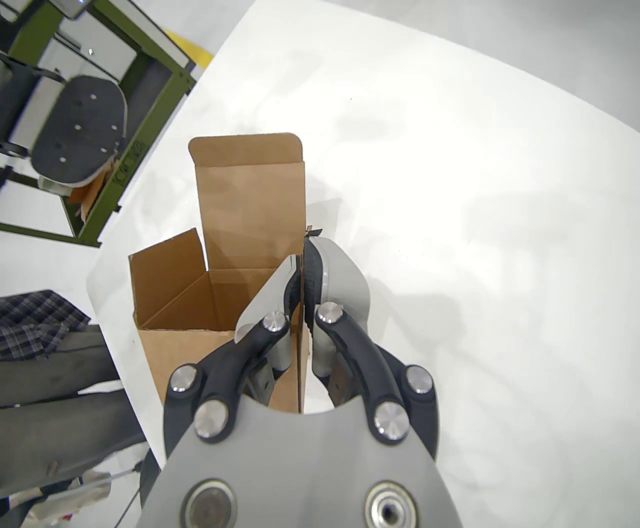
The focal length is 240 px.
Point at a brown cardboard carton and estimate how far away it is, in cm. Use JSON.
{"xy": [250, 180], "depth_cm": 16.9}
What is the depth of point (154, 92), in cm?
71.8
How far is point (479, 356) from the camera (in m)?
0.18
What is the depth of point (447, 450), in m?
0.18
